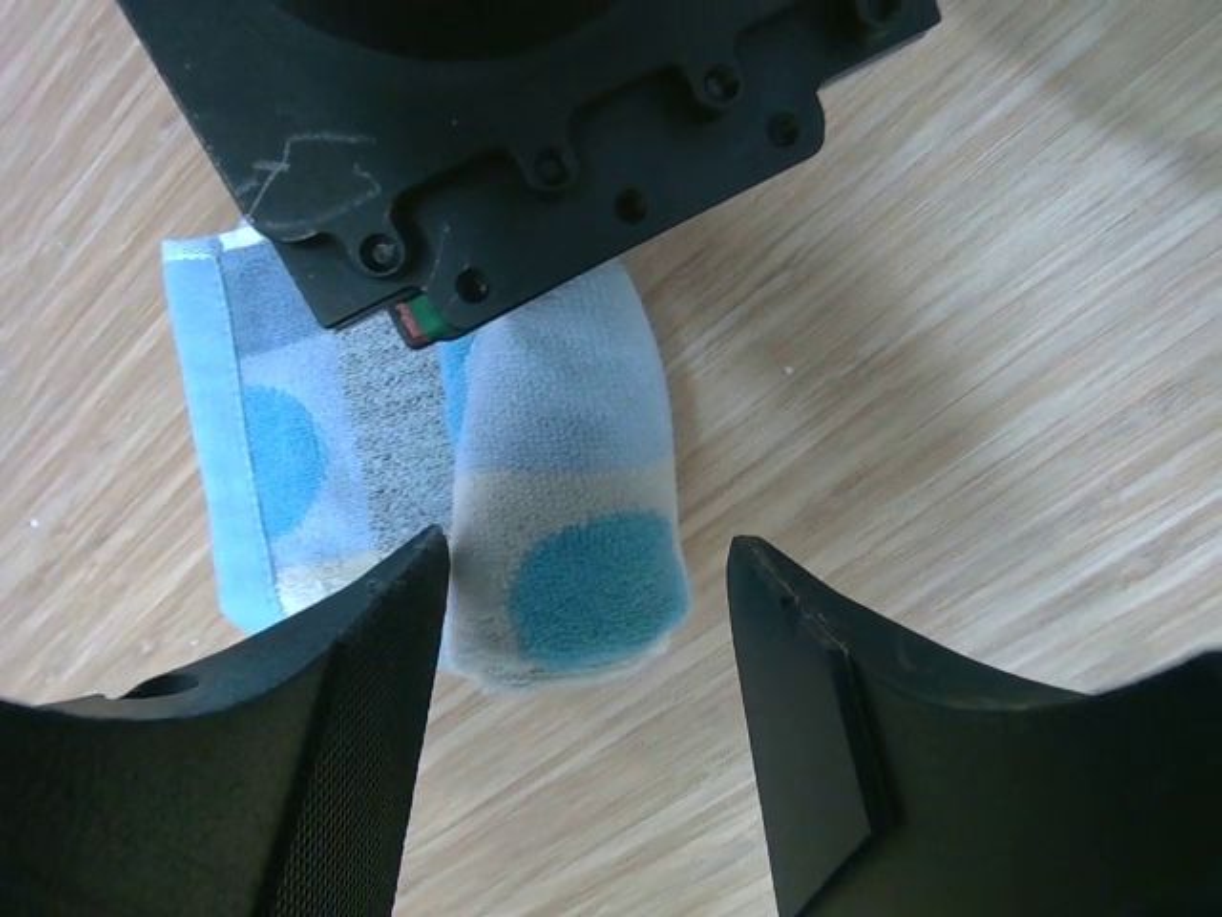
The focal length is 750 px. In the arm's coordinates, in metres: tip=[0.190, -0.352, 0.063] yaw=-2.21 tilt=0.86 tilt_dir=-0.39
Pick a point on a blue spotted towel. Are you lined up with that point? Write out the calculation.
Blue spotted towel: pixel (520, 434)
Spot straight below the gripper: (600, 551)
Offset right in the picture ~ -0.016 m
Offset up in the picture ~ 0.024 m
Picture right, in the arm's axes = (cos(yaw), sin(yaw)) = (cos(-2.21), sin(-2.21)) = (-0.597, -0.803)
Picture up, in the arm's axes = (-sin(yaw), cos(yaw)) = (0.803, -0.597)
Move = offset right * picture right + offset up * picture up = -0.016 * (-0.597, -0.803) + 0.024 * (0.803, -0.597) = (0.029, -0.001) m
New position = tip + move = (0.190, -0.352) + (0.029, -0.001) = (0.219, -0.353) m
Length of the move = sqrt(0.029**2 + (-0.001)**2) = 0.029 m
Lined up (within 0.02 m)? 0.029 >= 0.02, so no
